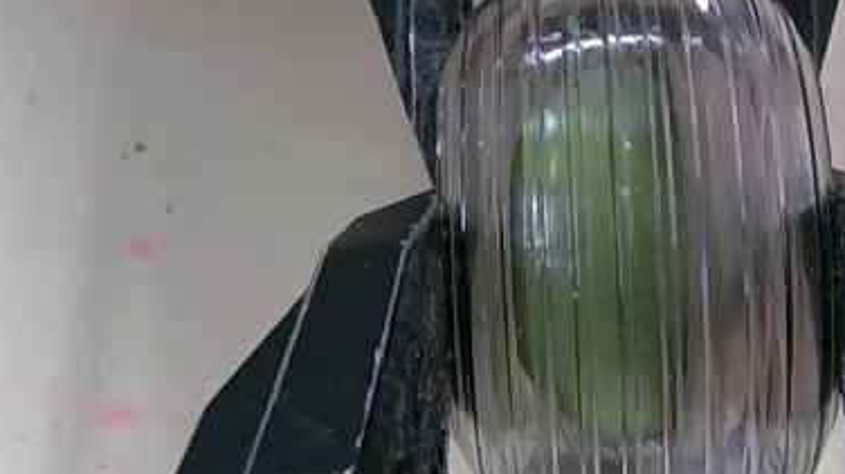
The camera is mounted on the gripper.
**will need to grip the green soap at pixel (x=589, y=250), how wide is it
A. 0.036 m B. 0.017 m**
B.

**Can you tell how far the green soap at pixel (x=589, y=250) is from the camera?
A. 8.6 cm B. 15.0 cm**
A.

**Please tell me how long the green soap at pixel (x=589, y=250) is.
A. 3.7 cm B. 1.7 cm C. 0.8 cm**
A.

